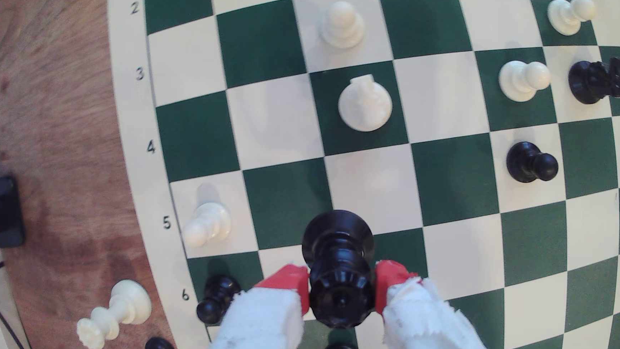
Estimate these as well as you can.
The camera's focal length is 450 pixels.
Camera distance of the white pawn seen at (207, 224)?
Close to 17.5 cm.
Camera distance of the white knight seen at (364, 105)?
Close to 14.9 cm.
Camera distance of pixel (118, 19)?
Close to 19.0 cm.
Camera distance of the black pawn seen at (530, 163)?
Close to 16.7 cm.
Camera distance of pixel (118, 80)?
Close to 19.3 cm.
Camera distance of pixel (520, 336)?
Close to 18.8 cm.
